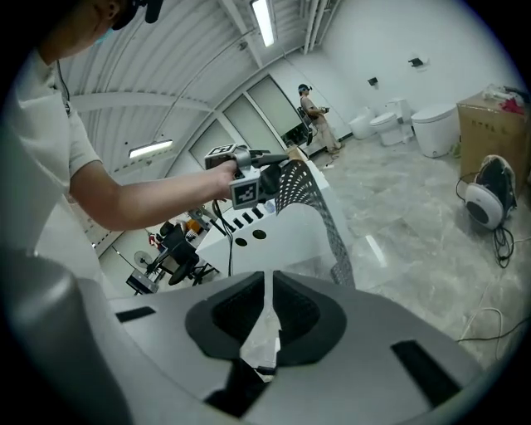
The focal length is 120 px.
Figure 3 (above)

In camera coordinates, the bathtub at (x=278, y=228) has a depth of 87 centimetres.
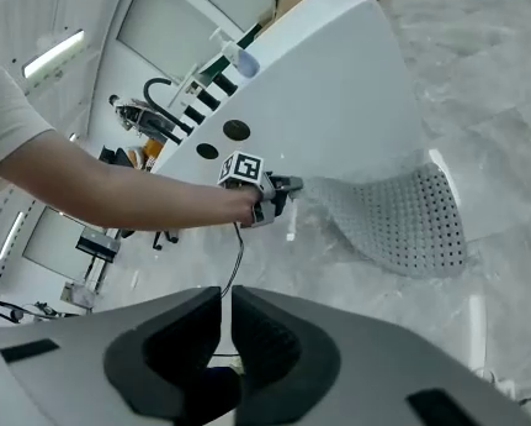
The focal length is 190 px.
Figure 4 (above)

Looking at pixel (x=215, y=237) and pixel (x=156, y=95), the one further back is pixel (x=156, y=95).
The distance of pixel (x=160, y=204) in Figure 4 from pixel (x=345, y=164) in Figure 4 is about 74 centimetres.
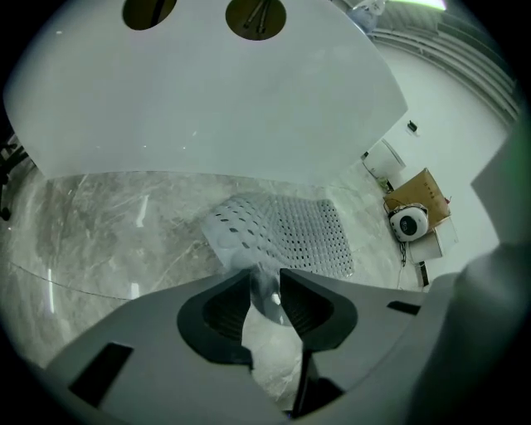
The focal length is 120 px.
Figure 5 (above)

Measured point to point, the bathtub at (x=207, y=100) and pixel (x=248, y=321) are 54 centimetres apart.
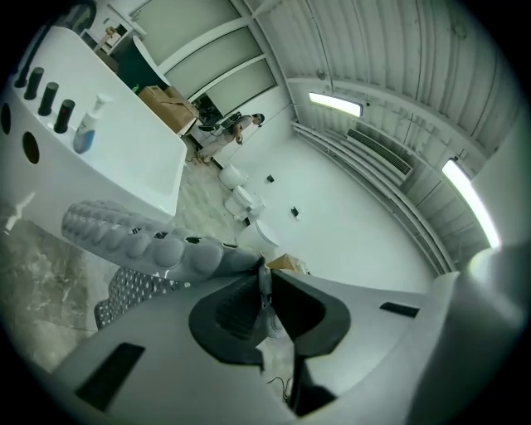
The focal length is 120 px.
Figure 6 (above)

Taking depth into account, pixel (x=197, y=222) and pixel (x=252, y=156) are 281 centimetres apart.
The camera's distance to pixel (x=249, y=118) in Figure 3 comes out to 303 centimetres.
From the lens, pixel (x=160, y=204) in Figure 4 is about 27 centimetres away.
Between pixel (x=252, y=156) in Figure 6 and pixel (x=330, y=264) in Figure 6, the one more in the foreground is pixel (x=330, y=264) in Figure 6.
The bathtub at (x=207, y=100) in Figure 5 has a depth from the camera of 22 centimetres.
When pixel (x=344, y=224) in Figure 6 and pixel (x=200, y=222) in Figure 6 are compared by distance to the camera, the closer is pixel (x=200, y=222) in Figure 6.
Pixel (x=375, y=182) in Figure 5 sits 136 centimetres from the camera.
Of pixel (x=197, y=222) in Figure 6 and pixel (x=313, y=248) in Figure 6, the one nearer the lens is pixel (x=197, y=222) in Figure 6.
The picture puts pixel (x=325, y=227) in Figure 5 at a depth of 52 centimetres.
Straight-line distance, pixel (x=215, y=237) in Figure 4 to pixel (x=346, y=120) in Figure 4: 105 centimetres.
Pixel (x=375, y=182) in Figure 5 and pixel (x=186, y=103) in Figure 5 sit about 205 centimetres from each other.
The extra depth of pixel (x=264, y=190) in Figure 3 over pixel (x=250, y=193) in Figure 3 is 4 centimetres.
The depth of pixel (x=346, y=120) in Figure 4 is 58 centimetres.
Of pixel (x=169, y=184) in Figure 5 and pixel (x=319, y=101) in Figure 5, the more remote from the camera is pixel (x=169, y=184) in Figure 5.
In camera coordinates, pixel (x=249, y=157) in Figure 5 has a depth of 40 centimetres.
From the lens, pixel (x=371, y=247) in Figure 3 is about 74 centimetres away.
